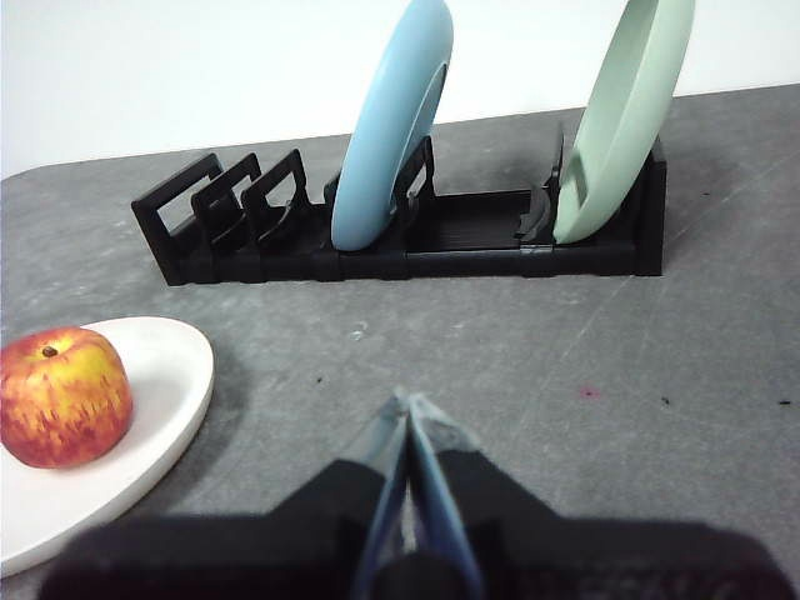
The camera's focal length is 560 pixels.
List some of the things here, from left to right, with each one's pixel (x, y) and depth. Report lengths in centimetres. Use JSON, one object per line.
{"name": "red yellow apple", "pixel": [66, 398], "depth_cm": 29.0}
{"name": "white plate", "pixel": [168, 363], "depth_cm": 38.1}
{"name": "black dish rack", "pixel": [248, 224], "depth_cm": 46.0}
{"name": "blue plate", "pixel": [399, 109], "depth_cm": 34.5}
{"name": "light green plate", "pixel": [630, 99], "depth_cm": 29.4}

